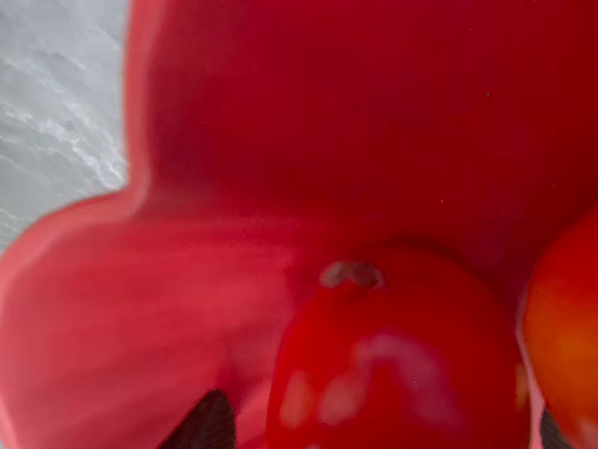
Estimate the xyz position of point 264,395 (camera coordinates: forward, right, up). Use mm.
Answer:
(109, -6, -35)

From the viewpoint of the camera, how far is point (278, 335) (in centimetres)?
10.1

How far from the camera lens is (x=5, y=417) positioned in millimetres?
89

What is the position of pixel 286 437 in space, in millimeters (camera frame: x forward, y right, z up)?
(77, -1, -31)

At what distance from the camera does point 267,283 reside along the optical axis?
92mm

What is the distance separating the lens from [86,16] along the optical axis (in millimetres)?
110

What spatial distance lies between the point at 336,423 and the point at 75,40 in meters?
0.10

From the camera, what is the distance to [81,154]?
0.13 meters

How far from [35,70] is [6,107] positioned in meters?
0.02

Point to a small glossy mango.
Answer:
[393, 413]

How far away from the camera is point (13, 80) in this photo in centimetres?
12.9

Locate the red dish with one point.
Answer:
(393, 16)

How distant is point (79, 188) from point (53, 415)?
63 mm

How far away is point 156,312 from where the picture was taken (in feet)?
0.29

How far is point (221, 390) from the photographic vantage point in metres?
0.10
